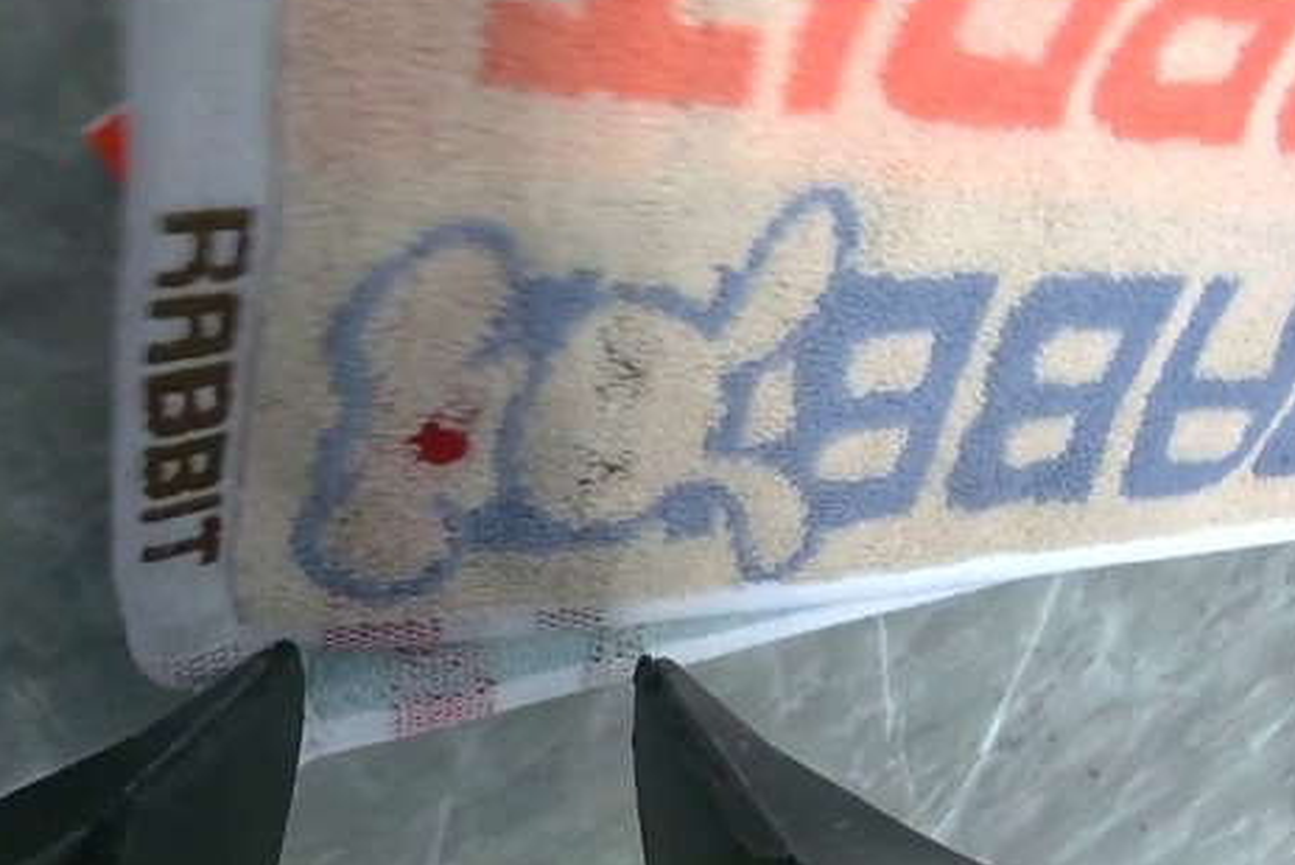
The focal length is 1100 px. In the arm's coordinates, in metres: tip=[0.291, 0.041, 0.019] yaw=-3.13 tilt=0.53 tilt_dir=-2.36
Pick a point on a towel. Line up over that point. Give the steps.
Towel: pixel (639, 253)
Going straight down, the gripper lands at: (440, 647)
Offset right in the image ~ 0.028 m
Offset up in the image ~ 0.054 m
Image right, in the arm's axes = (cos(yaw), sin(yaw)) = (cos(-3.13), sin(-3.13)) = (-1.000, -0.012)
Image up, in the arm's axes = (-sin(yaw), cos(yaw)) = (0.012, -1.000)
Move = offset right * image right + offset up * image up = 0.028 * (-1.000, -0.012) + 0.054 * (0.012, -1.000) = (-0.027, -0.054) m
Goal = tip + move = (0.291, 0.041) + (-0.027, -0.054) = (0.264, -0.013) m
Distance to move = sqrt((-0.027)**2 + (-0.054)**2) = 0.060 m
Lined up to begin with (within 0.02 m)? 0.060 >= 0.02, so no
